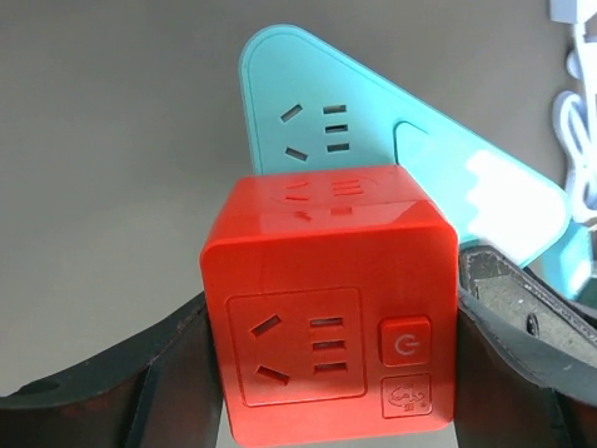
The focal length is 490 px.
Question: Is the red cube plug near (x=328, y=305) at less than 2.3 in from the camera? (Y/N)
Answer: N.

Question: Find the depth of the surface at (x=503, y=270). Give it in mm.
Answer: Around 178 mm.

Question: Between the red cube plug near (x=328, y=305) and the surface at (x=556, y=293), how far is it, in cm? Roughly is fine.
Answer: I get 15 cm.

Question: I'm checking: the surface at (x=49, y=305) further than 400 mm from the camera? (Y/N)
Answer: N.

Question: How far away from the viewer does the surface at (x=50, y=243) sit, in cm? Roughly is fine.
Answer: Depth: 23 cm.

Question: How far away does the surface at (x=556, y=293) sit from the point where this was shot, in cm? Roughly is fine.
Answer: The surface at (x=556, y=293) sits about 21 cm away.

